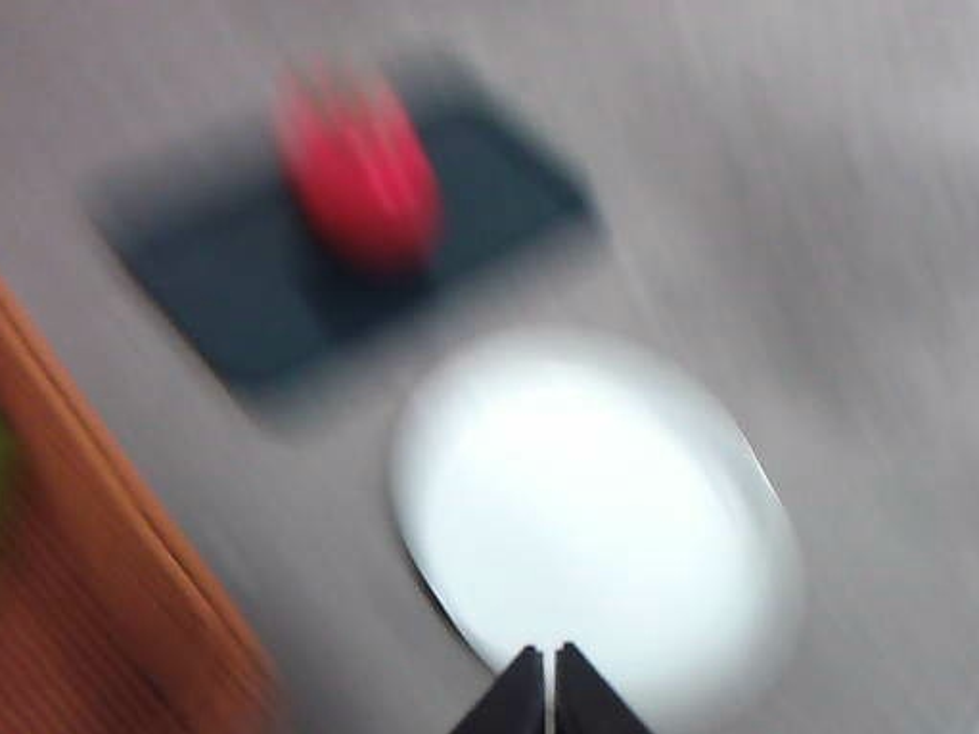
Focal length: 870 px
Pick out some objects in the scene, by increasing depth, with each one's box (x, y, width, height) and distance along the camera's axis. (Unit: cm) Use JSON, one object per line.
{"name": "white plate", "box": [393, 332, 406, 396], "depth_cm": 44.7}
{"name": "red strawberry", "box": [278, 73, 163, 201], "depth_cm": 50.1}
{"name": "black tray", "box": [100, 86, 490, 307], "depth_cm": 52.1}

